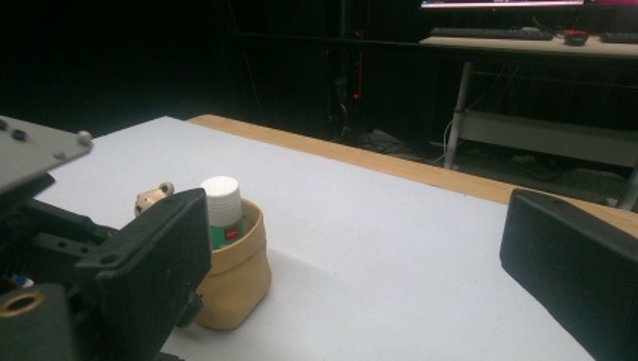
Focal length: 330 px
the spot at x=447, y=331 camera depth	24 centimeters
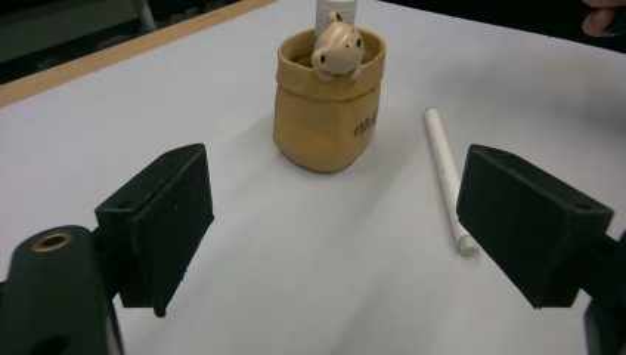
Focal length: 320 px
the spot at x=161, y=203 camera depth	7 centimeters
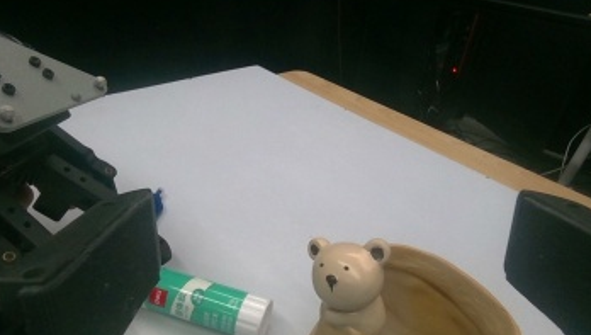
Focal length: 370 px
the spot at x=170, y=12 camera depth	104 centimeters
